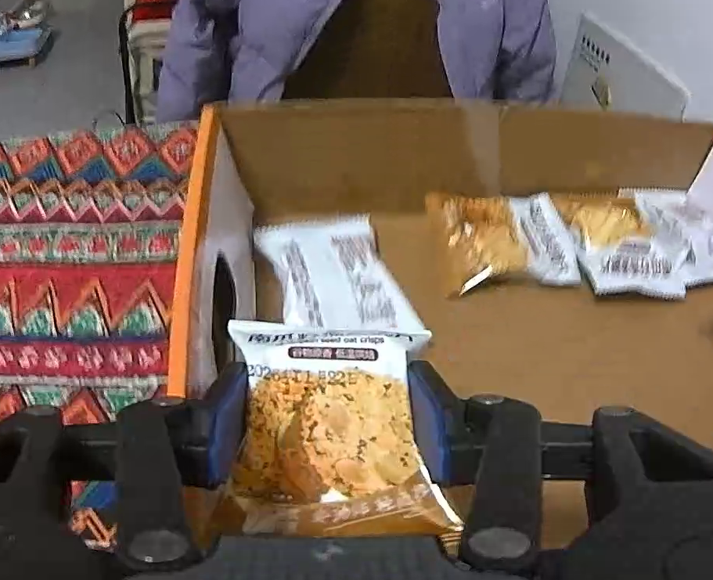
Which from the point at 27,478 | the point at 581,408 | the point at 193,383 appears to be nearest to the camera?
the point at 27,478

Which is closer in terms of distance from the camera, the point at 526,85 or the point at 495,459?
the point at 495,459

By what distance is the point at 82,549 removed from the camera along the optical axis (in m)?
0.06

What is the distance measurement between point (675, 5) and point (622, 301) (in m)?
0.95

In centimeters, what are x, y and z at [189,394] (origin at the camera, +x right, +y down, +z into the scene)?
(-4.4, 2.8, 14.9)

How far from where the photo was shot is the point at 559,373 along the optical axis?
25.3cm

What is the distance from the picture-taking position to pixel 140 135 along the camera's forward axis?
0.36m

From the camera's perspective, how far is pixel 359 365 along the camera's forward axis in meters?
0.14

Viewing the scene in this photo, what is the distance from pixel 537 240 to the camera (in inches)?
11.88

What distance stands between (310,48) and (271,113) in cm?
72.8

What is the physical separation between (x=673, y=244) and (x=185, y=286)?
27.1cm

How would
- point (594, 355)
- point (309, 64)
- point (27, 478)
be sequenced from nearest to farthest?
1. point (27, 478)
2. point (594, 355)
3. point (309, 64)

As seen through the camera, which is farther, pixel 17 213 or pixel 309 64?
pixel 309 64

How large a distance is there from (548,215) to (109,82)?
2090 mm

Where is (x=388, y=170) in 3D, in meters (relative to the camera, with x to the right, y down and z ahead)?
(0.017, -0.063, 0.305)

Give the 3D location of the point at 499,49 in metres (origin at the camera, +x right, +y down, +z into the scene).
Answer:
(0.250, -0.408, 0.924)

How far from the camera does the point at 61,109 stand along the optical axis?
71.24 inches

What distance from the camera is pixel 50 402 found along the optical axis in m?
0.22

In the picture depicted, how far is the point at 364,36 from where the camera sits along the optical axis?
0.92 meters

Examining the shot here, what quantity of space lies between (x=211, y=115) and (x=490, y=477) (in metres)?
0.22

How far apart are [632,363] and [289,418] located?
193 mm

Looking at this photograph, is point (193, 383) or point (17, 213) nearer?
point (193, 383)

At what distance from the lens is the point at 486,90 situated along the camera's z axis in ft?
3.03
